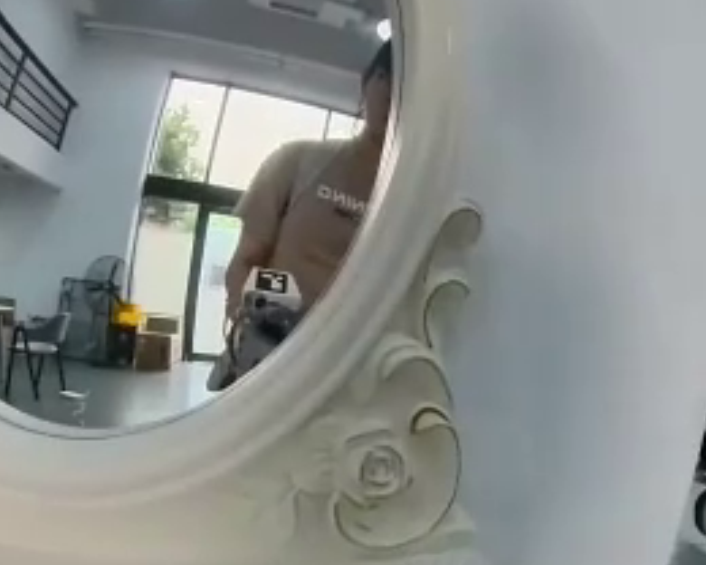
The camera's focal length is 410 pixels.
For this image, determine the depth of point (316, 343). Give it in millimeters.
approximately 302 millimeters
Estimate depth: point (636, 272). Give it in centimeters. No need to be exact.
approximately 46 centimeters
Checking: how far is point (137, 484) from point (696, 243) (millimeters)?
approximately 756 millimeters
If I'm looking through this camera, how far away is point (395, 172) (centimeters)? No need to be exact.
approximately 33 centimeters
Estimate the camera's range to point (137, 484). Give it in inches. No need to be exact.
approximately 11 inches
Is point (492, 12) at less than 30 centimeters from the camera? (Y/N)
N
